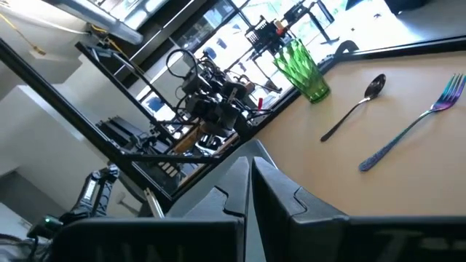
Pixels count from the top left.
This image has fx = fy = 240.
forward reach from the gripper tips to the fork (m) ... 0.20
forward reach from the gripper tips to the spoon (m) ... 0.34
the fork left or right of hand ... right
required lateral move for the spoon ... right
